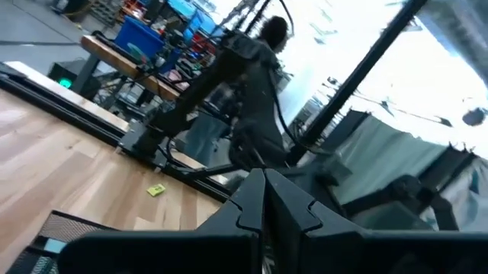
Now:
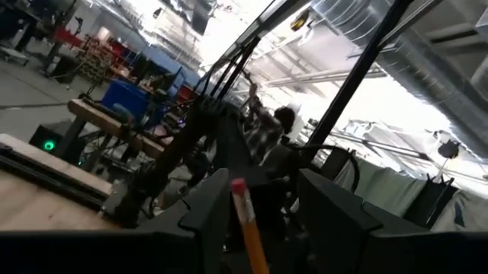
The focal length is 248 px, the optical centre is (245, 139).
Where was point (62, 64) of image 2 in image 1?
[73, 1]
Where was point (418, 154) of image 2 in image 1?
[440, 120]
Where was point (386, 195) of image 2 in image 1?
[399, 158]
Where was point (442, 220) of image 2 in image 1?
[454, 187]
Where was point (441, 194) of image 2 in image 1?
[461, 161]
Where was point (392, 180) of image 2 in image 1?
[408, 144]
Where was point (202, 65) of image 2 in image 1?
[219, 8]
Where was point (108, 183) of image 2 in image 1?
[125, 122]
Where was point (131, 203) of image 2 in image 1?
[149, 141]
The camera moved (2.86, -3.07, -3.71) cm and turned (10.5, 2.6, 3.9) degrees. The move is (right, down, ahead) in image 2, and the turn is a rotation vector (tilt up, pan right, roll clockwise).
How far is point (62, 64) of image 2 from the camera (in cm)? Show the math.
Match in image 1: (73, 1)
Lens distortion: small
Without the rotation = (73, 1) rotated by (-10.5, -2.6, -3.9) degrees = (63, 64)
Disparity in x = 63 − 62 = 1 px, too small to triangulate
Depth by eye ≈ 492.8 cm
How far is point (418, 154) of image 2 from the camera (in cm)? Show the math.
Match in image 1: (440, 120)
Lens distortion: small
Without the rotation = (440, 120) rotated by (-10.5, -2.6, -3.9) degrees = (422, 153)
Disparity in x = 422 − 418 = 4 px, too small to triangulate
Depth by eye ≈ 376.3 cm
